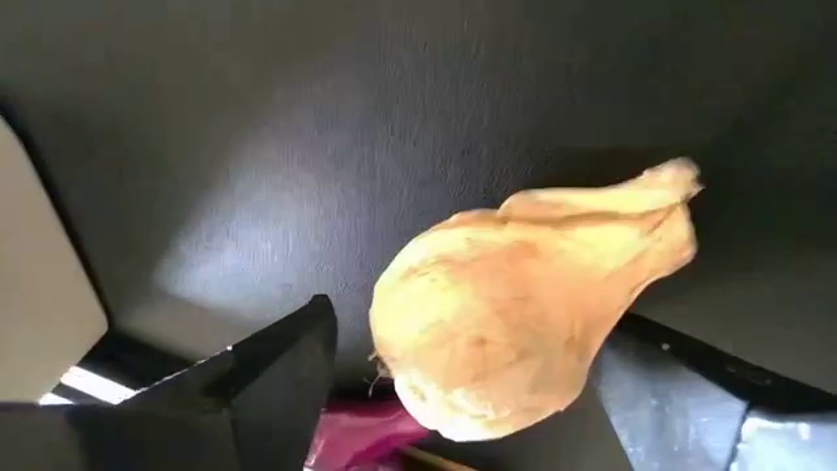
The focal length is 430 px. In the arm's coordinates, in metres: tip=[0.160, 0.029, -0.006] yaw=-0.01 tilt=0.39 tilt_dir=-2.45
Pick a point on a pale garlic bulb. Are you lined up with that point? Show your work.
Pale garlic bulb: pixel (523, 327)
Where the gripper would land: (461, 313)
Gap right in the image ≈ 0.015 m
Gap up in the image ≈ 0.019 m, ignoring height (the point only appears below the landing spot because of the viewpoint)
Image right, in the arm's axes = (cos(yaw), sin(yaw)) = (cos(-0.01), sin(-0.01)) = (1.000, -0.010)
Image up, in the arm's axes = (-sin(yaw), cos(yaw)) = (0.010, 1.000)
Move = gap right · image right + gap up · image up = 0.015 · (1.000, -0.010) + 0.019 · (0.010, 1.000) = (0.015, 0.019) m
Target = tip + move = (0.160, 0.029) + (0.015, 0.019) = (0.175, 0.048) m
Length of the move = √(0.015² + 0.019²) = 0.024 m
Lined up (within 0.02 m)? 0.024 ≥ 0.02, so no
